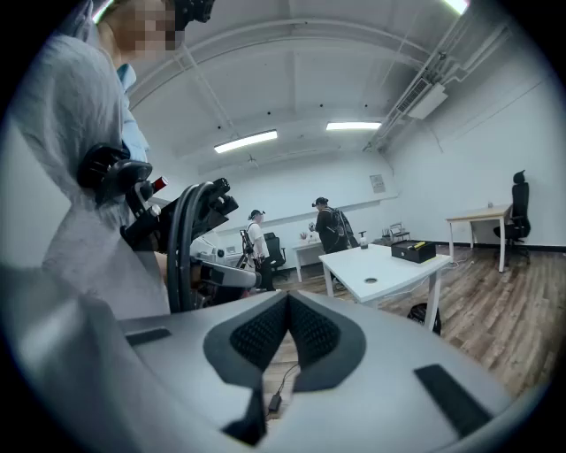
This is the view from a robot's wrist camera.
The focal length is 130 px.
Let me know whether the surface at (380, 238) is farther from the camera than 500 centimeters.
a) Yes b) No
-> b
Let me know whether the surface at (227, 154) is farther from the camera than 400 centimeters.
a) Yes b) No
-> b
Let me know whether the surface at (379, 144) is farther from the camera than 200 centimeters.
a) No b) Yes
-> b
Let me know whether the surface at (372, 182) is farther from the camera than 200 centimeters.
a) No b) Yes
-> b
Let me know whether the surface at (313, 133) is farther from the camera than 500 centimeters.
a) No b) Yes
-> a
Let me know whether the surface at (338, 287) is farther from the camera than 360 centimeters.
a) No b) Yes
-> a
